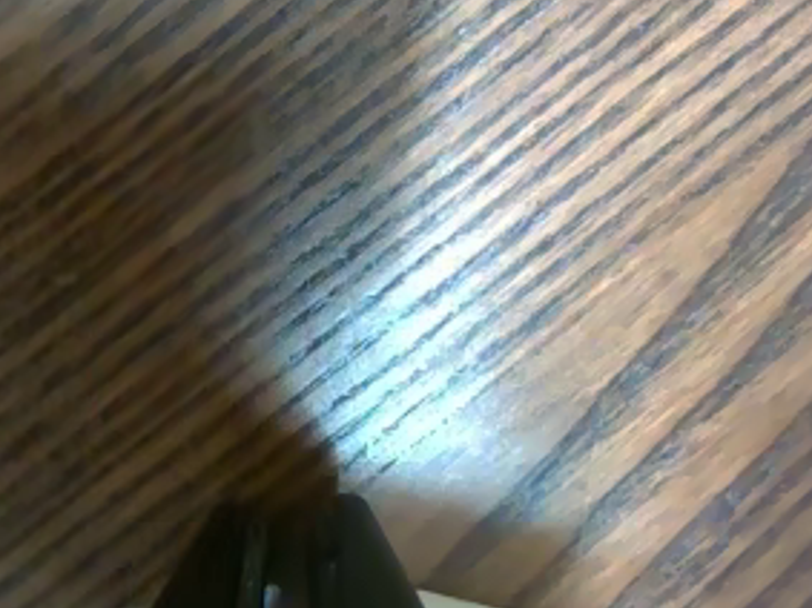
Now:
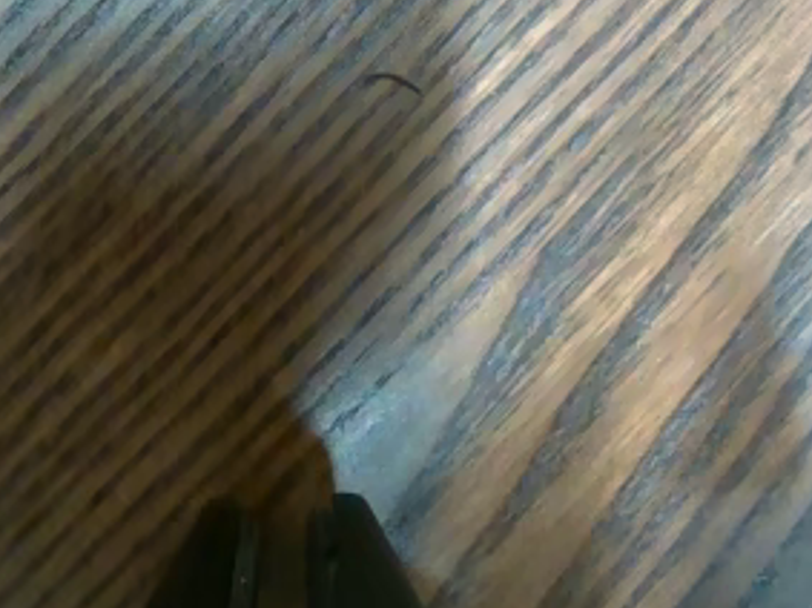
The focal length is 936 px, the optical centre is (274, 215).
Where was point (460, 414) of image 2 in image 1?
[711, 277]
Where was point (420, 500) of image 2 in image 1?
[656, 357]
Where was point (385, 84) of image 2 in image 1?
out of view
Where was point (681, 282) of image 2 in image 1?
out of view
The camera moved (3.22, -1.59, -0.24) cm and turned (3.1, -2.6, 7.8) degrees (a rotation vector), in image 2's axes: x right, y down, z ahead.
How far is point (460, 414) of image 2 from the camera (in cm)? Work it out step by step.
Same point in image 1: (711, 277)
Lens distortion: small
With the camera's turn undone = (711, 277) rotated by (-3.1, 2.6, -7.8) degrees = (773, 265)
Shift in x = 773 - 460 = 313 px
Pixels from centre = 773 - 274 = 499 px
Depth = (focal length * move right - pixels from centre * move ahead) / shift = (936 * 3.22 - 499 * (-0.24)) / 313 = (3013.92 - (-119.76)) / 313 = 3133.68 / 313 = 10.0 cm
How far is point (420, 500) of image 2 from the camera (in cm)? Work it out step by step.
Same point in image 1: (656, 357)
Lens distortion: small
With the camera's turn undone = (656, 357) rotated by (-3.1, 2.6, -7.8) degrees = (730, 355)
Shift in x = 730 - 420 = 310 px
Pixels from centre = 730 - 274 = 456 px
Depth = (focal length * move right - pixels from centre * move ahead) / shift = (936 * 3.22 - 456 * (-0.24)) / 310 = (3013.92 - (-109.44)) / 310 = 3123.36 / 310 = 10.1 cm
